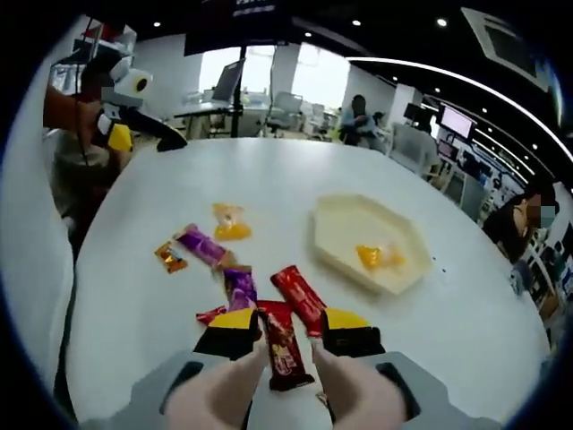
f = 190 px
Could you estimate how far the white tabletop at (x=161, y=313) is from the camera in centimeters? Answer: 14.3
how far is it the white tabletop at (x=161, y=313) to the surface at (x=338, y=232)
Report lengths in centimeters. Answer: 26.7
How far does the surface at (x=315, y=216) lie from the point of view of this shot in centimeters? Answer: 30.1
Tell me the distance between the camera and the surface at (x=338, y=232). Report lengths in centimeters. Answer: 29.3
What's the depth of the surface at (x=186, y=256) in this frame in centimeters? Answer: 20.8
Please determine whether the surface at (x=168, y=356) is closer to the camera than the surface at (x=319, y=230). Answer: Yes.
What's the distance to the surface at (x=393, y=219) from the camera position in centimeters? Answer: 32.8
Along the viewing direction, how far away is the surface at (x=289, y=102) in centimeters? Answer: 257.7
